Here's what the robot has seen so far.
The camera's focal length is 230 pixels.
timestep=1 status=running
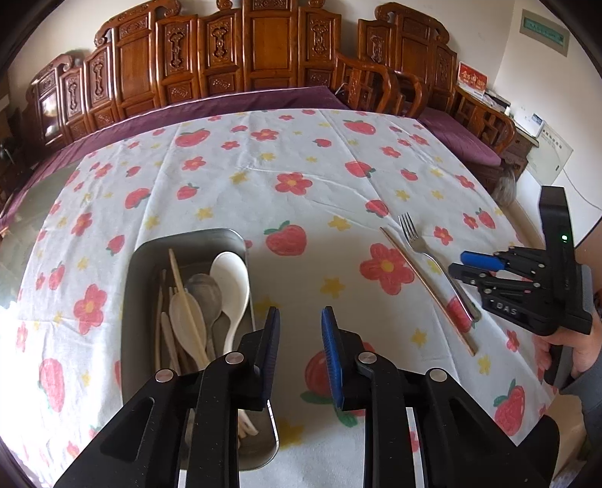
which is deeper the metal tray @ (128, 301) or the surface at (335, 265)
surface at (335, 265)

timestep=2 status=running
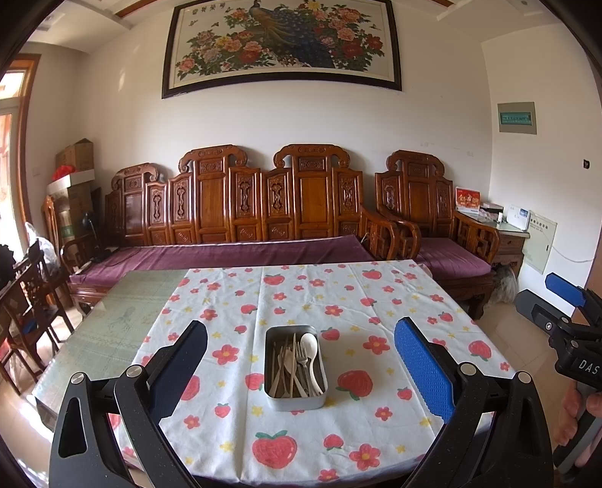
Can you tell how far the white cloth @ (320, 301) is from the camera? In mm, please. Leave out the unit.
744

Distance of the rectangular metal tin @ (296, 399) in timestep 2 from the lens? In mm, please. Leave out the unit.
357

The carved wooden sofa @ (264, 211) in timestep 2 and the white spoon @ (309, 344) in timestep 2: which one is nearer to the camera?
white spoon

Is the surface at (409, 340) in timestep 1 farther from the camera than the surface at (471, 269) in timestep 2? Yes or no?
no

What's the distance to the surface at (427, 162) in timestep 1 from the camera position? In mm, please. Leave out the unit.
437

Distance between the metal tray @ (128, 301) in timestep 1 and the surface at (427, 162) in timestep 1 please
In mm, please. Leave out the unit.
561

